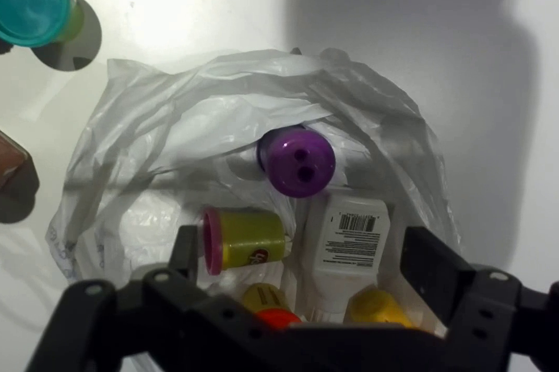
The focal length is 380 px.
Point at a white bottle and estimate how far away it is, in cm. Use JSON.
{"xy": [346, 229], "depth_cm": 28.4}
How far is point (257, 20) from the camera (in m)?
0.276
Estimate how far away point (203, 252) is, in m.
0.313
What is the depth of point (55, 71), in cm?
27.6
